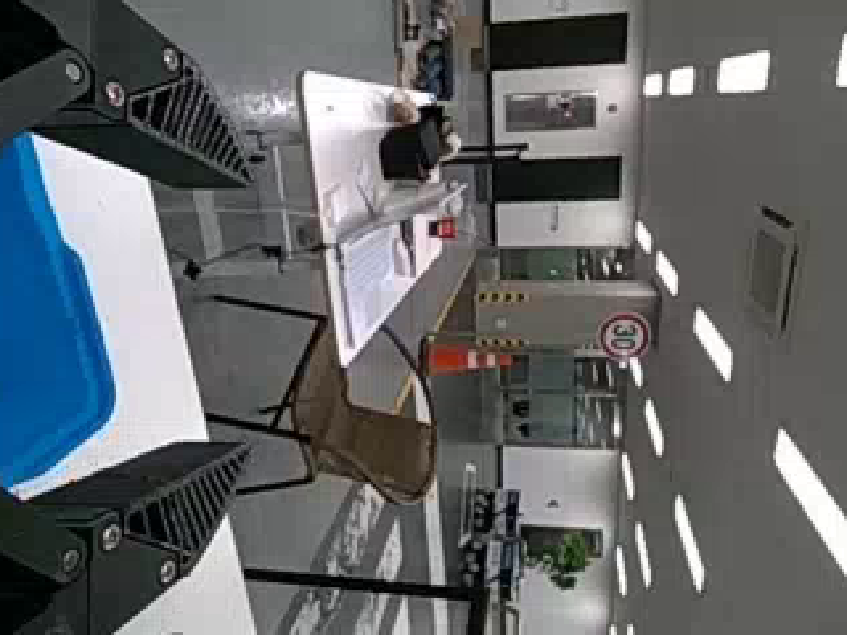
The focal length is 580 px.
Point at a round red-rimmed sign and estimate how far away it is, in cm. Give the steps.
Position in the image: (625, 334)
Opposite edges: (603, 351), (646, 320)
Span in the image = sqrt((646 - 603)^2 + (351 - 320)^2) = 53 px
Actual span: about 45.9 cm
Distance = focal length * actual span / span in the image = 580 * 45.9 / 53 = 502.3 cm
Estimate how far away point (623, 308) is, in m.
8.364
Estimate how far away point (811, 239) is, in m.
3.582
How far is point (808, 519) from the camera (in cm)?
355.9
